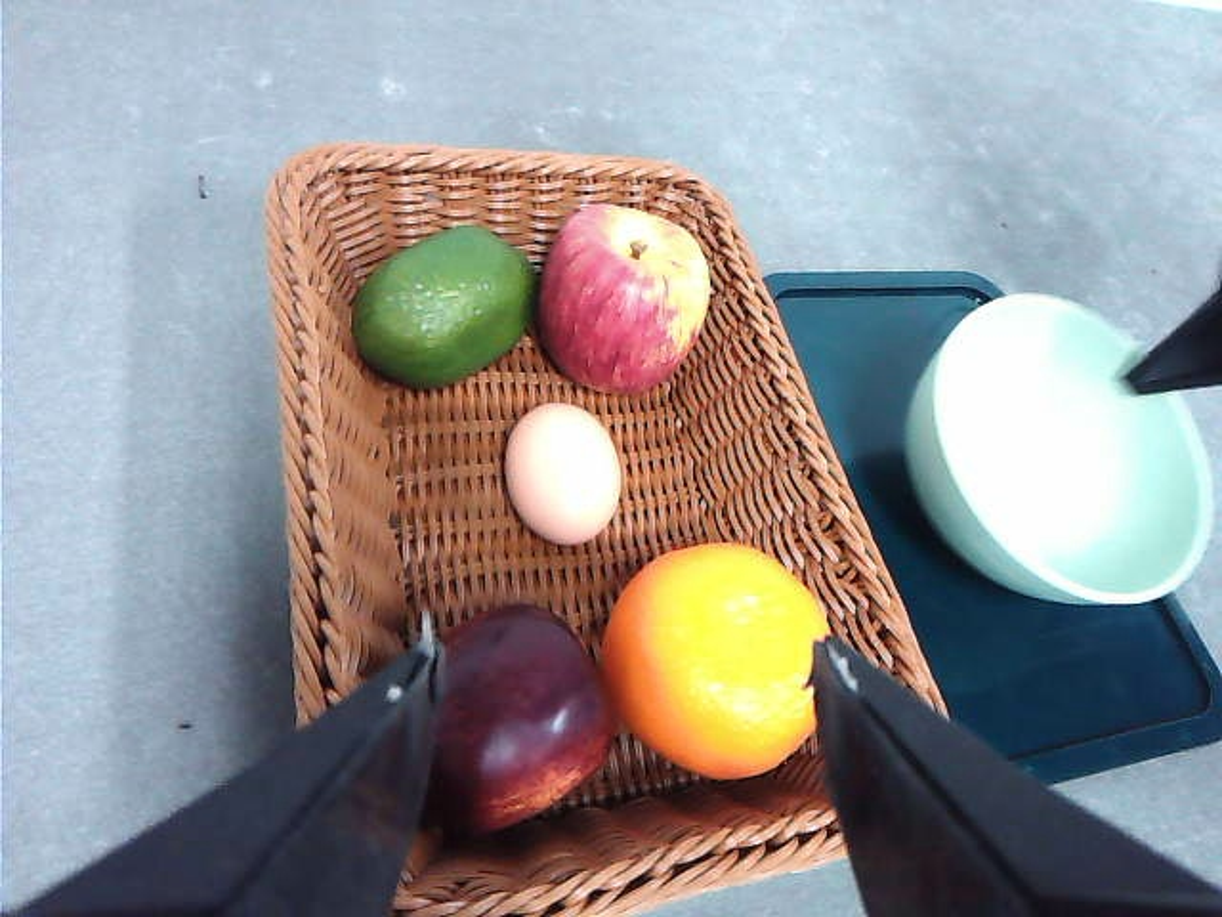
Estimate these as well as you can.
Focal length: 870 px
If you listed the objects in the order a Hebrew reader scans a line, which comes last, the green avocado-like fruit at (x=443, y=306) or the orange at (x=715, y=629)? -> The green avocado-like fruit.
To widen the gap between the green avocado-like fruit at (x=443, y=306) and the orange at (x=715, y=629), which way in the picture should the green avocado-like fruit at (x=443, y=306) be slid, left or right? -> Left.
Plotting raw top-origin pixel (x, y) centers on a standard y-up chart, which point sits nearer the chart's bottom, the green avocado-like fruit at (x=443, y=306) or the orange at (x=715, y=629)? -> The green avocado-like fruit.
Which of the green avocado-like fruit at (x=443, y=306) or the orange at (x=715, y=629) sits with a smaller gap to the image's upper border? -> The green avocado-like fruit.
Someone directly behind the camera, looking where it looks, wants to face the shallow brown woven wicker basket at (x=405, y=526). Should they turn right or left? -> Left.
